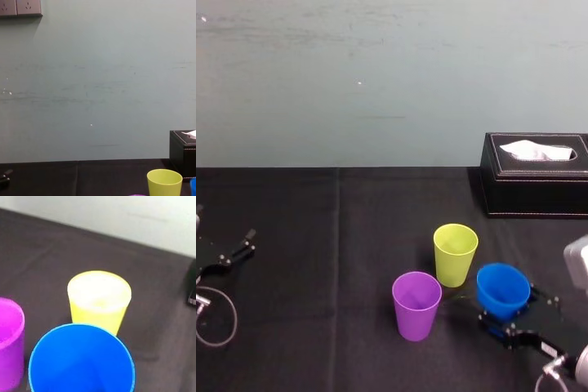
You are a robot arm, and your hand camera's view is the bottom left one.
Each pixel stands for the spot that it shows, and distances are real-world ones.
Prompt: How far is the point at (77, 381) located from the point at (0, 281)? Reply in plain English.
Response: About 0.262 m, straight-line.

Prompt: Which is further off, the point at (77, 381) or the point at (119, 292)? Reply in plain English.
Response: It would be the point at (119, 292).

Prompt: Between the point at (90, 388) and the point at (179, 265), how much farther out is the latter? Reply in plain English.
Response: It's 0.280 m farther away.

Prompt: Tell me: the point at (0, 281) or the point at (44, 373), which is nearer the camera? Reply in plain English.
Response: Looks like the point at (44, 373).

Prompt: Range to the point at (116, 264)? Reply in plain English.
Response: The point at (116, 264) sits about 0.453 m away.

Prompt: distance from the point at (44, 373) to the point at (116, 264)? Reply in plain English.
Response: Looks like 0.313 m.

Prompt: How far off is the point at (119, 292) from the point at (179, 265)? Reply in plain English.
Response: The distance is about 0.235 m.

